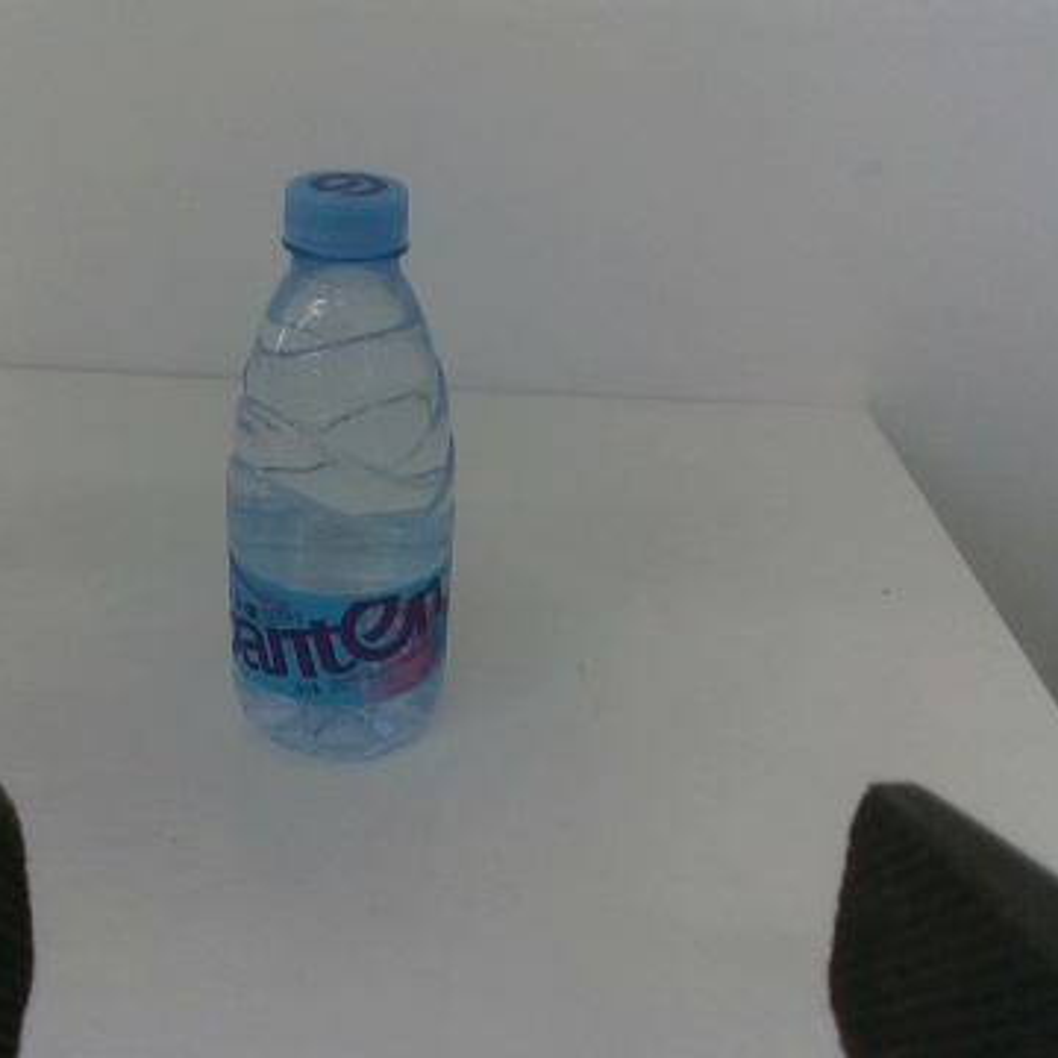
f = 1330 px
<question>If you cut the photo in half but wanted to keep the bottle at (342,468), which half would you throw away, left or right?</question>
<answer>right</answer>
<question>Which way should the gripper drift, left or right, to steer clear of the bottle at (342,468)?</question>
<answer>right</answer>
